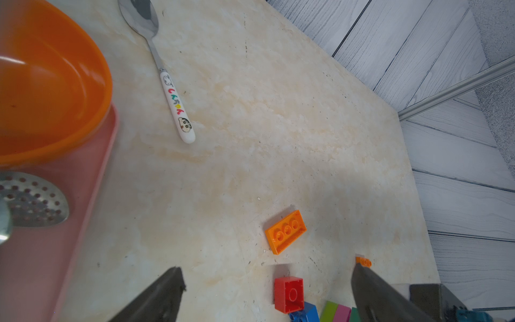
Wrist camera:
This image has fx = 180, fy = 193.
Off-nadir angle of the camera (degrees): 38
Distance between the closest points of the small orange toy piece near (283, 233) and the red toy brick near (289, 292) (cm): 2.6
